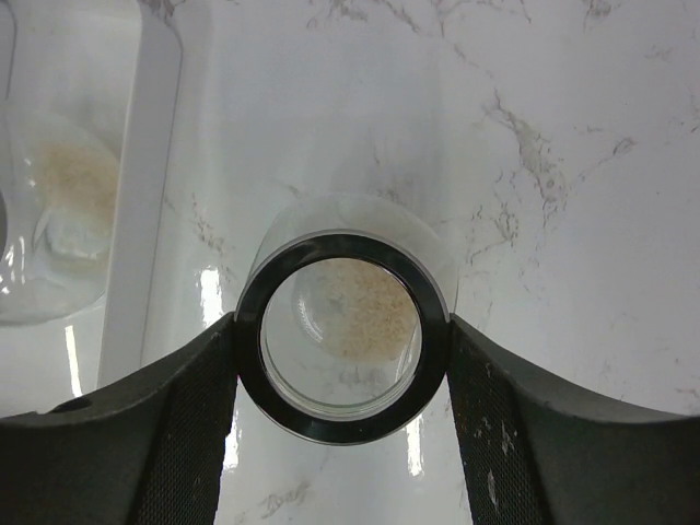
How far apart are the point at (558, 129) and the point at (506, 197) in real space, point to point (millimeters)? 45 mm
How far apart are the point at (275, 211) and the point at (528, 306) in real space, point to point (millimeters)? 155 mm
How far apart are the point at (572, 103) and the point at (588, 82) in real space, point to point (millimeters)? 13 mm
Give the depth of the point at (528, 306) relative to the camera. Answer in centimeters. 24.3 cm
